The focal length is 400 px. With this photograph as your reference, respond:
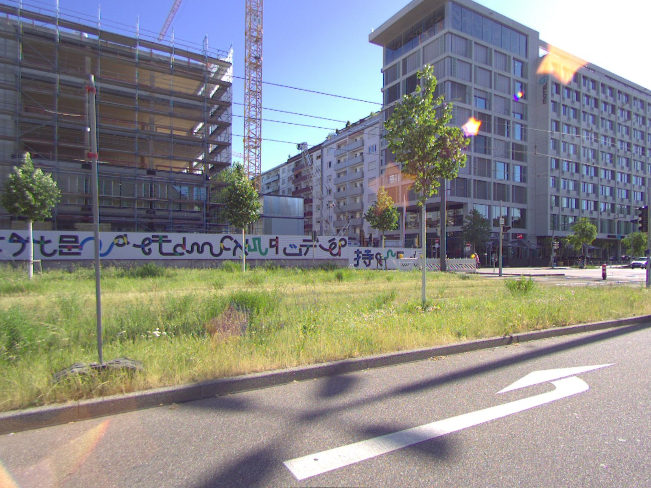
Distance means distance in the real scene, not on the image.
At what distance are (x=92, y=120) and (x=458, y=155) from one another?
741 centimetres

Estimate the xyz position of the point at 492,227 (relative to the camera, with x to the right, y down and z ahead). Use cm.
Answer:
(2409, -223, 5770)

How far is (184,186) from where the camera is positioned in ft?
135

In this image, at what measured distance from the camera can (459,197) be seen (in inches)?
2141

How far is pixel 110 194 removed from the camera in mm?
36733

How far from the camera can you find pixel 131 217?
1450 inches

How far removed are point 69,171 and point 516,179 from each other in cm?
5739

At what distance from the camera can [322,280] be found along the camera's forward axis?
1750 centimetres

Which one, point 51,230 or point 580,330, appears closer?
point 580,330

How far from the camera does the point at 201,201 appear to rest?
1611 inches

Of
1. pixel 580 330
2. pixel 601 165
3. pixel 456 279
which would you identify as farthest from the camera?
pixel 601 165

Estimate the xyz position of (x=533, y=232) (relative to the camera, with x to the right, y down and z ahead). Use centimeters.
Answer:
(3263, -167, 6267)

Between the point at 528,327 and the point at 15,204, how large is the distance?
20.0 metres

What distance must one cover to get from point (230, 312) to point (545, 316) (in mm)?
6060

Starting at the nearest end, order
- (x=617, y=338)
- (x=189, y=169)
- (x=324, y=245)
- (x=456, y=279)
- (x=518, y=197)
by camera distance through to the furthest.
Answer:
1. (x=617, y=338)
2. (x=456, y=279)
3. (x=324, y=245)
4. (x=189, y=169)
5. (x=518, y=197)

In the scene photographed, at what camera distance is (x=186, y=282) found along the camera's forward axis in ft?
50.3

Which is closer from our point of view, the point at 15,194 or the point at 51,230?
the point at 15,194

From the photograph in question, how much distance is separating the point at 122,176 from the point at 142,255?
1088 cm

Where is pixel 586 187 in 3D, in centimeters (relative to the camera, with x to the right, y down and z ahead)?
(4345, -906, 6628)

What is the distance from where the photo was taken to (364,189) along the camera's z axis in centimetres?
7679

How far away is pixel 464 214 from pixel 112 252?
3953 cm

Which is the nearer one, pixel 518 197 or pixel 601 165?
pixel 518 197

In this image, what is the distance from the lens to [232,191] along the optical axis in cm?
2297
